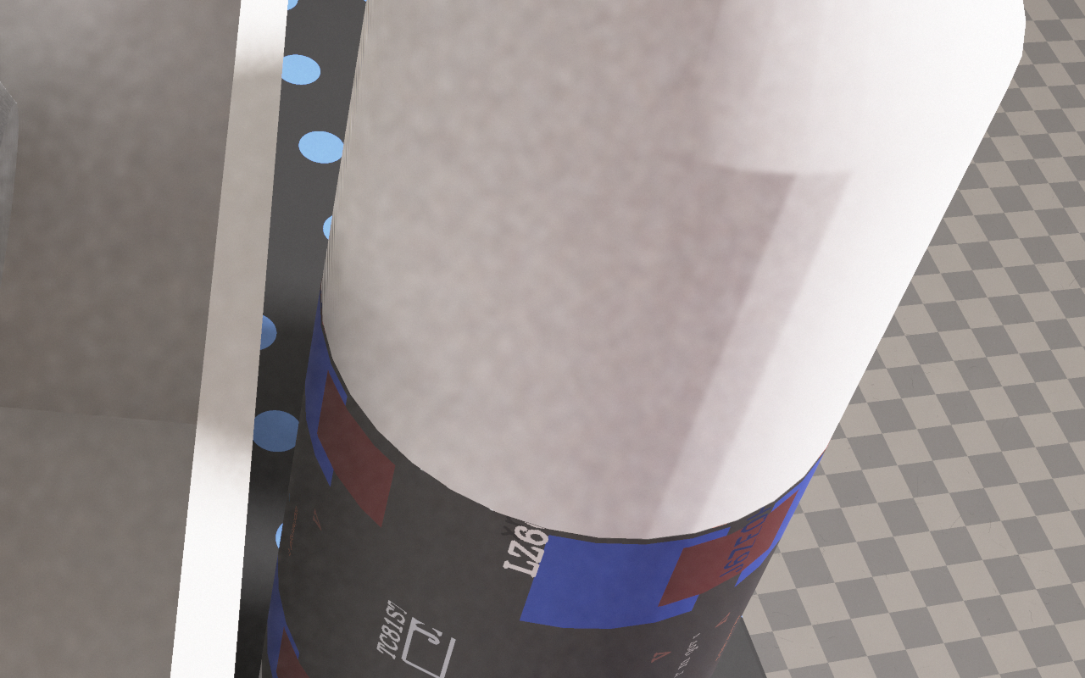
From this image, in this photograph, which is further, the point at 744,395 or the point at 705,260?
the point at 744,395

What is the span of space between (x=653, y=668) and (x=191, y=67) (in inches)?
6.13

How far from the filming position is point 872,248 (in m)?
0.245

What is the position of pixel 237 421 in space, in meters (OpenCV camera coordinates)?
(-0.043, 0.012, 0.264)

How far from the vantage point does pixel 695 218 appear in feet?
0.758

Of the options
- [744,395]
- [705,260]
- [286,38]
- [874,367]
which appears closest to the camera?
[705,260]

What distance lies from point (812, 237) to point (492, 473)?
6.5cm

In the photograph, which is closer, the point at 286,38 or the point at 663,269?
the point at 663,269

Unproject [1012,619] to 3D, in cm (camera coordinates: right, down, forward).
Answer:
(35.5, 21.2, 142.9)

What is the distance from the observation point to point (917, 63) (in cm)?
22.8

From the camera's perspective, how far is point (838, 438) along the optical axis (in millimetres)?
1513

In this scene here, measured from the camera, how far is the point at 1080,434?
1568mm

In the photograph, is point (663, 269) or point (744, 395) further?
point (744, 395)

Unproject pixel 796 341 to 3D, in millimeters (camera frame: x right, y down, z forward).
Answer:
(34, 0, 255)

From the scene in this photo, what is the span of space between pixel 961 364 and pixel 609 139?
55.66 inches

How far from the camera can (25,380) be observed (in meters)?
0.455

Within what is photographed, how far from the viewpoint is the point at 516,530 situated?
28.3 cm

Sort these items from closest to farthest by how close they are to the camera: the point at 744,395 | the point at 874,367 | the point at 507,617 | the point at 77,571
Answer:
the point at 744,395 → the point at 507,617 → the point at 77,571 → the point at 874,367

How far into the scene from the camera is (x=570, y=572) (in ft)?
0.948

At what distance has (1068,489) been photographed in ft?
5.005

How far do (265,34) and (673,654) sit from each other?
125 mm

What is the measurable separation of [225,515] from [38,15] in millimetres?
156

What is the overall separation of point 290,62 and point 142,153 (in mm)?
174
